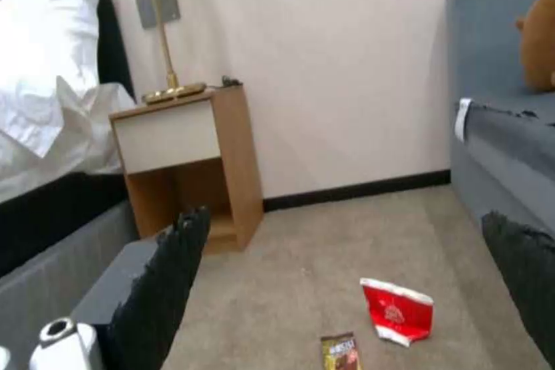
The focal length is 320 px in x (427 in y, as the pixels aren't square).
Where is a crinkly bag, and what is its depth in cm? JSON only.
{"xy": [401, 311], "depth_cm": 70.3}
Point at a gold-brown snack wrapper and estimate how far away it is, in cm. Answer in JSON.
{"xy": [341, 361], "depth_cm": 68.5}
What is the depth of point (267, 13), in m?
1.31
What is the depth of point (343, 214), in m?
1.33
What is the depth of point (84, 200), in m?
1.09
